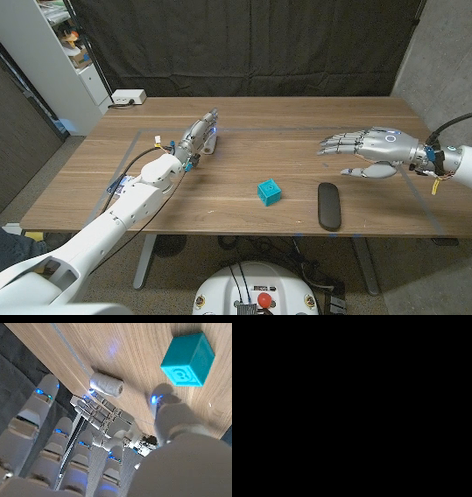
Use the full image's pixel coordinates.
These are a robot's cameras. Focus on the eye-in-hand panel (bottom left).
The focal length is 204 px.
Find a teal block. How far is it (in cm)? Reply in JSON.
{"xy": [189, 359], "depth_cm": 30.8}
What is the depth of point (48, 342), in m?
0.614
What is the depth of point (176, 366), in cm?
32.0
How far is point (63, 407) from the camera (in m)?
1.222
